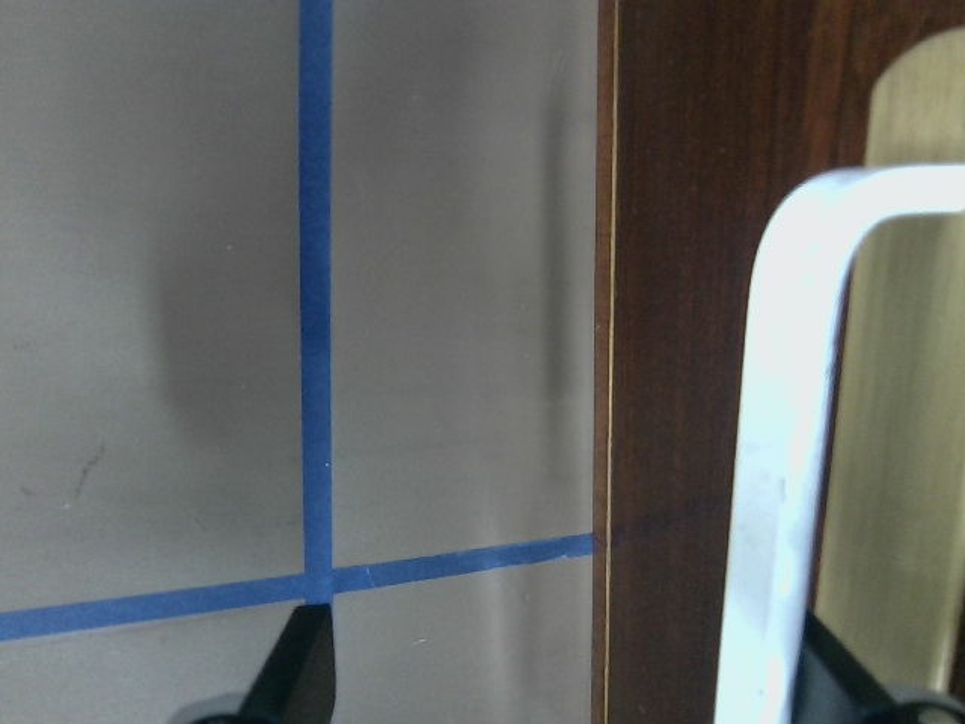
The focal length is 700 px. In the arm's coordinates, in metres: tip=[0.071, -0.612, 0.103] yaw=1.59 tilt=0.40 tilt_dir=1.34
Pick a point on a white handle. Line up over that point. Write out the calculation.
White handle: at (777, 454)
Spot straight below the gripper: (414, 469)
Offset right in the picture ~ 0.026 m
Offset up in the picture ~ 0.049 m
Picture right, in the arm's axes = (cos(yaw), sin(yaw)) = (cos(1.59), sin(1.59)) = (-0.019, 1.000)
Picture up, in the arm's axes = (-sin(yaw), cos(yaw)) = (-1.000, -0.019)
Move = offset right * picture right + offset up * picture up = 0.026 * (-0.019, 1.000) + 0.049 * (-1.000, -0.019) = (-0.049, 0.025) m
Goal = tip + move = (0.071, -0.612) + (-0.049, 0.025) = (0.022, -0.587) m
Length of the move = sqrt((-0.049)**2 + 0.025**2) = 0.055 m
Lined up before the move (within 0.02 m)? 0.055 >= 0.02, so no
